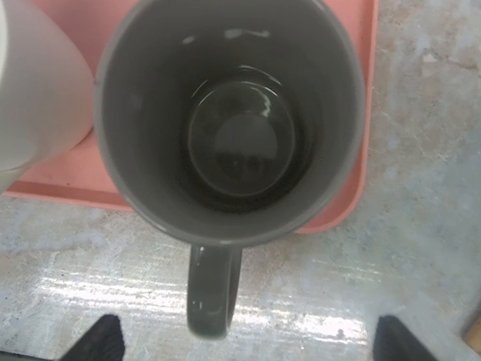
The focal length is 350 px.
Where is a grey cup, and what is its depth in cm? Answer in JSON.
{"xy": [228, 116], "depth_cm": 21.4}
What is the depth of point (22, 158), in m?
0.157
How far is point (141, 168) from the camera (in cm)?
11.9
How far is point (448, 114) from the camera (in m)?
0.220
